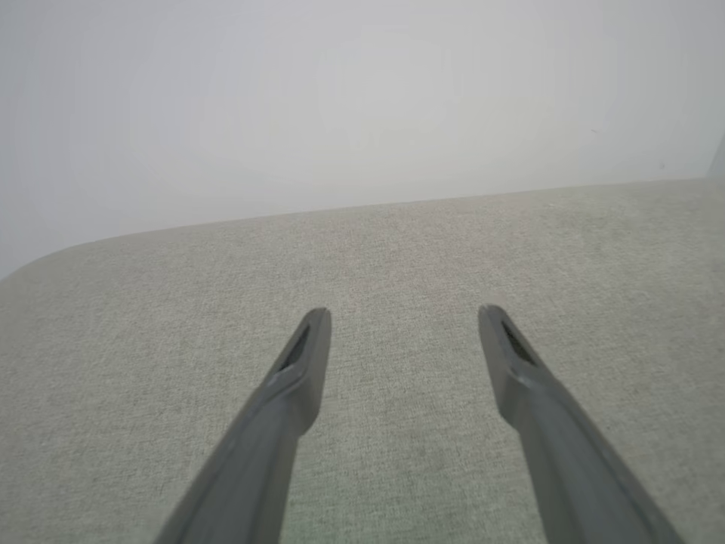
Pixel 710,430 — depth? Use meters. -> 0.164m
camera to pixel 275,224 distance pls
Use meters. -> 0.399m
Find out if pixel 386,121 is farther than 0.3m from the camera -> yep
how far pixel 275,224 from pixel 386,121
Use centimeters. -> 23.2cm
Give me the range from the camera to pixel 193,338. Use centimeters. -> 26.5cm
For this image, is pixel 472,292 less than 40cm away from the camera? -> yep
